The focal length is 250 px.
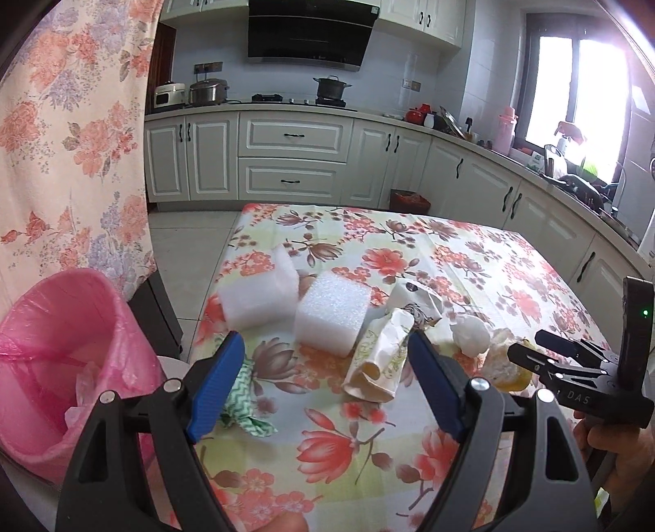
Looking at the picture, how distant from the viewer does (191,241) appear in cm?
141.3

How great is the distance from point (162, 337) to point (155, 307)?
11.1cm

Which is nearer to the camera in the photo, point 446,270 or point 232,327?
point 232,327

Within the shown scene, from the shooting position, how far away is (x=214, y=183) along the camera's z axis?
1.59m

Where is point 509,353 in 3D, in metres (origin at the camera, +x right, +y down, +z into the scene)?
(0.166, 0.076, 0.175)

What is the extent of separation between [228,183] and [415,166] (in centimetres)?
134.6

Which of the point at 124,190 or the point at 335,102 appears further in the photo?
the point at 335,102

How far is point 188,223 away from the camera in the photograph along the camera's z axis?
5.142 ft

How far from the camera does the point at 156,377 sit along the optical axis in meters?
0.20

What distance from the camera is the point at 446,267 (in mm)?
414

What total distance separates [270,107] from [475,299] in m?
1.54

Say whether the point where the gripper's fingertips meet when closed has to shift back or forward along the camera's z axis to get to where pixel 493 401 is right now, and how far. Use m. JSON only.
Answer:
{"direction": "back", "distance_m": 0.070}

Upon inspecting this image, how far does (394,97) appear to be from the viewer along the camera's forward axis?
1.76 metres

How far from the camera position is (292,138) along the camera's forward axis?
146.9cm

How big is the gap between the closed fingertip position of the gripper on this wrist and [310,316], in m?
0.10

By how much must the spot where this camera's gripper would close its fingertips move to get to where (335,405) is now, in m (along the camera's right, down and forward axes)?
(0.009, 0.092, 0.081)

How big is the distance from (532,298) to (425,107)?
6.676 ft

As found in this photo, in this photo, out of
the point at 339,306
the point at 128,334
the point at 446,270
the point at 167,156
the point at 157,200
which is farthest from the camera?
the point at 157,200

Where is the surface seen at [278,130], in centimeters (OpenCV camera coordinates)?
(-30.4, -88.9, 142.6)

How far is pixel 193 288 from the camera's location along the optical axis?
3.661 feet

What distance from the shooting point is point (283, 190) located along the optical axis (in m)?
1.69

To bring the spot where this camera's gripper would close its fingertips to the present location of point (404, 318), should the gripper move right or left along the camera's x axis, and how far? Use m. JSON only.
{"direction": "right", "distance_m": 0.081}

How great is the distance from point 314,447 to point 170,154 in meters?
1.88

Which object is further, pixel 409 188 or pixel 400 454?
pixel 409 188

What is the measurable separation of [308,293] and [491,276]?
0.37m

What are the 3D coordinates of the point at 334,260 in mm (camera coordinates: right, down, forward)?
(13, -15, 388)

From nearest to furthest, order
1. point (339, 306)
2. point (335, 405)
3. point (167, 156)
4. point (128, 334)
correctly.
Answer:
point (128, 334), point (335, 405), point (339, 306), point (167, 156)
